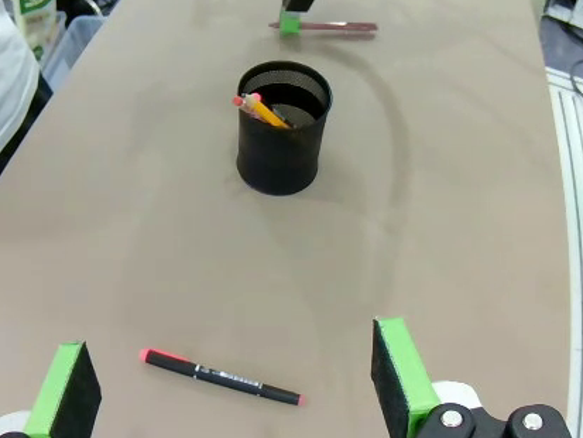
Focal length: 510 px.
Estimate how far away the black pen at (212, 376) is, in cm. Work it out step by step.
Real span ≈ 13.4 cm
Opposite edges: (142, 354), (300, 403)
Span in pixels = √((300 − 142)² + (403 − 354)²) = 165 px
Distance from the camera = focal length × real span ÷ span in pixels = 510 × 13.4 ÷ 165 = 41.4 cm
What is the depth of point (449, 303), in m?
0.430
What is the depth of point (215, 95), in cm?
57.1
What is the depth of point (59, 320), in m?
0.432
